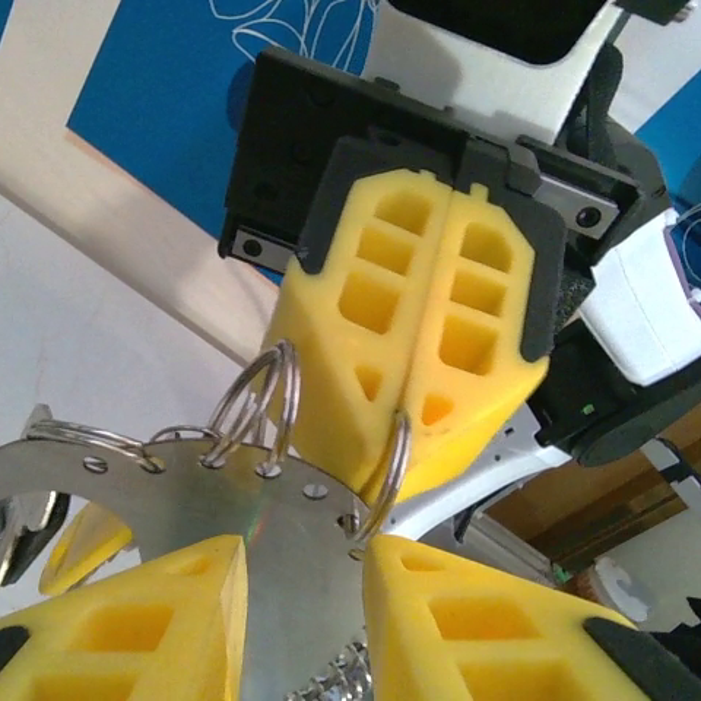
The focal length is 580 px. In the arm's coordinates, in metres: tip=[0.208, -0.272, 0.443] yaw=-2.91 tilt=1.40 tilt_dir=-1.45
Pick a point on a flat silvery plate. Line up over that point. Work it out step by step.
Flat silvery plate: at (193, 511)
Spot straight below the gripper: below the image
Error right in the image ≈ -0.017 m
Error up in the image ≈ 0.009 m
Image right, in the arm's axes = (cos(yaw), sin(yaw)) = (cos(-2.91), sin(-2.91)) = (-0.973, -0.230)
Image up, in the arm's axes = (-sin(yaw), cos(yaw)) = (0.230, -0.973)
Move = error right * image right + error up * image up = -0.017 * (-0.973, -0.230) + 0.009 * (0.230, -0.973) = (0.019, -0.005) m
New position = tip + move = (0.208, -0.272) + (0.019, -0.005) = (0.227, -0.277) m
Distance to move = sqrt(0.019^2 + (-0.005)^2) = 0.01965 m
Lined up before moving (within 0.02 m)? 0.01965 < 0.02, so yes
